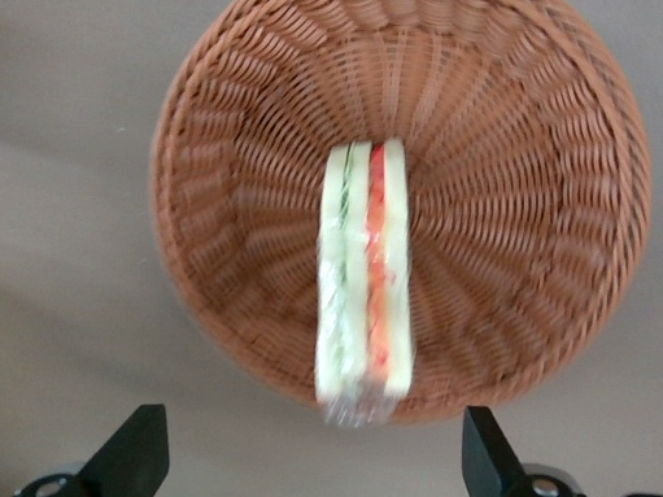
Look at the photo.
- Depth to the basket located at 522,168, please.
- About 0.316 meters
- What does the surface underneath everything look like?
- It is a plain, smooth grey surface.
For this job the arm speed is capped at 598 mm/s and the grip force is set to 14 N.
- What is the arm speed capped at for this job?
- The arm speed is capped at 598 mm/s.
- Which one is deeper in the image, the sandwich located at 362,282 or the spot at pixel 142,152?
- The spot at pixel 142,152
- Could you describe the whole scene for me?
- A round, reddish-brown woven basket sits on a plain grey surface, seen from above. A sandwich in clear wrapping, with pale bread and green and red-orange layers, lies in it near the lower left side. Two black gripper fingers show at the bottom edge of the picture.
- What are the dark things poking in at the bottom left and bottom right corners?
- They look like the black fingers of the gripper that the camera is mounted on.
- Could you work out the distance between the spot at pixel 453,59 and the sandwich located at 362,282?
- About 0.147 meters
